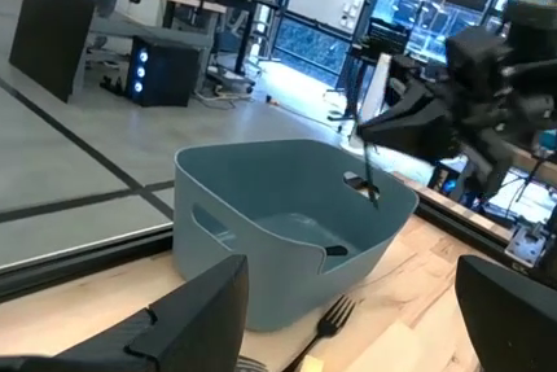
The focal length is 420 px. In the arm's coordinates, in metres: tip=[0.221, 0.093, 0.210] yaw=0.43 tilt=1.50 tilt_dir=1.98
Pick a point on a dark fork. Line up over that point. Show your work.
Dark fork: at (334, 318)
Going straight down, the gripper lands: below the image
Gap right in the image ≈ 0.083 m
Gap up in the image ≈ 0.259 m
Image right, in the arm's axes = (cos(yaw), sin(yaw)) = (cos(0.43), sin(0.43)) = (0.909, 0.417)
Image up, in the arm's axes = (-sin(yaw), cos(yaw)) = (-0.417, 0.909)
Move = gap right × image right + gap up × image up = 0.083 × (0.909, 0.417) + 0.259 × (-0.417, 0.909) = (-0.033, 0.270) m
Target = tip + move = (0.221, 0.093) + (-0.033, 0.270) = (0.188, 0.363) m
Distance to move = √((-0.033)² + 0.270²) = 0.272 m
Lined up before moving (within 0.02 m)? 0.272 ≥ 0.02, so no
